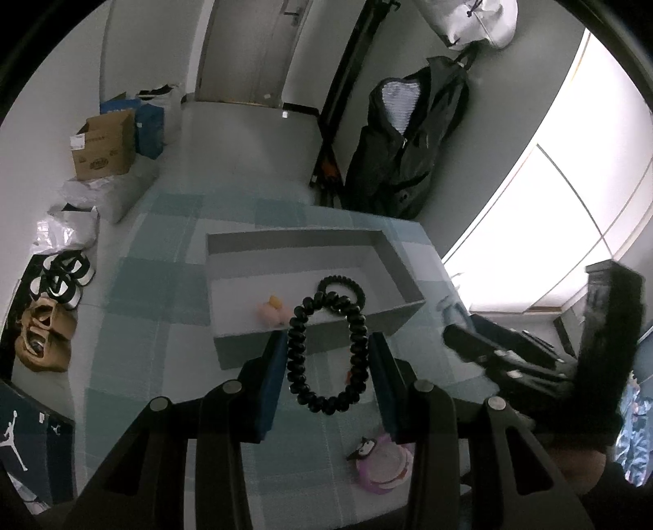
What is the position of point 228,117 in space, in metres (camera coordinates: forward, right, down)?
(1.592, -0.771, -1.275)

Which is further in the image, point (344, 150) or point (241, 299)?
point (344, 150)

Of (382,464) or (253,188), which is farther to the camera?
(253,188)

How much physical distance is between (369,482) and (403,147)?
571 millimetres

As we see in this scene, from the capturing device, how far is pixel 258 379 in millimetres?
79

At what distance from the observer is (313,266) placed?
0.276 metres

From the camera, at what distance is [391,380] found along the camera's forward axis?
0.262 ft

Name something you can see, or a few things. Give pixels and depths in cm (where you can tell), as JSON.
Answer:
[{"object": "grey box", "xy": [310, 281], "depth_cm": 27.4}, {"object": "black coiled bracelet", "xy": [326, 354]}, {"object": "checked tablecloth", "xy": [155, 346], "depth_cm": 17.6}]

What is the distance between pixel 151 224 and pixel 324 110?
2301mm

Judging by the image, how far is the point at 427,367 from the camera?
0.248m

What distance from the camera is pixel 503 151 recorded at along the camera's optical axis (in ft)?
1.134

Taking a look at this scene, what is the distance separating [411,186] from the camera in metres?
0.512

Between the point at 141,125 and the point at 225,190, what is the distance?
55.2cm

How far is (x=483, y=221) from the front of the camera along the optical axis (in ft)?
1.438

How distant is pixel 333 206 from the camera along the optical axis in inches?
44.28

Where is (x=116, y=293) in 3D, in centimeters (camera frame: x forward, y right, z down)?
(18.6, -21.0, 1.5)

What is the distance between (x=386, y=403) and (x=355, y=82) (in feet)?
4.488

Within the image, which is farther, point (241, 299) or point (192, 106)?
point (192, 106)
